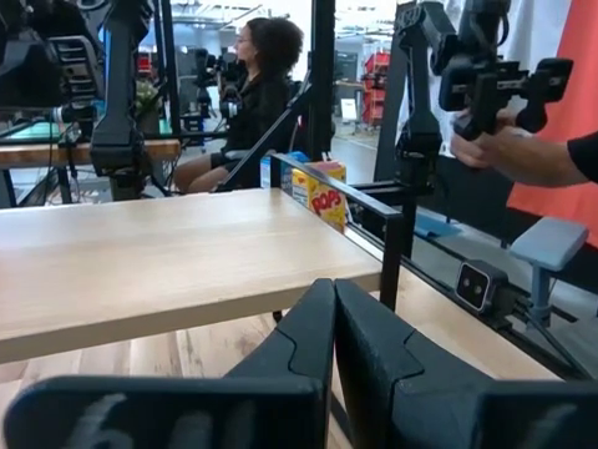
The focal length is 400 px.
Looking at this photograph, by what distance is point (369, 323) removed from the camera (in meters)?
0.08

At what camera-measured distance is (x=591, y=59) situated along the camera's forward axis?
5.876ft

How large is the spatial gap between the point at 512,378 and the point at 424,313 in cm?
11.6

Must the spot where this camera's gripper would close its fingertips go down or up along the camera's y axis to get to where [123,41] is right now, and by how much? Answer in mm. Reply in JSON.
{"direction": "up", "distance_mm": 320}

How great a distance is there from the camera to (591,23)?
1776 millimetres

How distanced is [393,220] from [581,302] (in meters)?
2.47

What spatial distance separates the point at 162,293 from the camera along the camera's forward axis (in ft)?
0.65

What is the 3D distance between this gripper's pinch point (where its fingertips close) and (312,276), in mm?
109

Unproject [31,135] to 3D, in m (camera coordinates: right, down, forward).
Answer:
(-1.207, -0.403, 1.817)

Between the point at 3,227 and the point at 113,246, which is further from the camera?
the point at 3,227

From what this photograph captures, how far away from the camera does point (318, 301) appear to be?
0.289ft

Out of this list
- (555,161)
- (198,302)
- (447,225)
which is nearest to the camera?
(198,302)

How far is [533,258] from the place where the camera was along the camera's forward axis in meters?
0.83

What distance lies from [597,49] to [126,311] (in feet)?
7.39

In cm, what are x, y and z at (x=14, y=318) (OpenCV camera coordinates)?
(-12.4, 4.1, 17.5)

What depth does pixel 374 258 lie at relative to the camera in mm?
239

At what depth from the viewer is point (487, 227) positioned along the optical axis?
2.78 metres

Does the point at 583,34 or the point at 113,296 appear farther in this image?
the point at 583,34

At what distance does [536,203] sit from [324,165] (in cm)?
199.8

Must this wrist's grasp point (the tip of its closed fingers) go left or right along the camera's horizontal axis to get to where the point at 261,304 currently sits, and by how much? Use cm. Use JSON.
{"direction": "left", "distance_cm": 3.0}

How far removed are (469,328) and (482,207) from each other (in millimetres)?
2603

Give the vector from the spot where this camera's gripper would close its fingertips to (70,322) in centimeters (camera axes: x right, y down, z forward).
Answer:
(-11.1, 2.3, 6.7)

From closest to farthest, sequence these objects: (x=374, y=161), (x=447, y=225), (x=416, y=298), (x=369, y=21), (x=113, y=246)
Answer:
(x=113, y=246) < (x=416, y=298) < (x=447, y=225) < (x=374, y=161) < (x=369, y=21)

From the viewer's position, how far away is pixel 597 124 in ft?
5.88

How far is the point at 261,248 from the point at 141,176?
519 mm

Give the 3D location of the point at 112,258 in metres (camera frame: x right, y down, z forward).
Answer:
(-0.108, 0.020, 0.233)

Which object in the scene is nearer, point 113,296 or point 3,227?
point 113,296
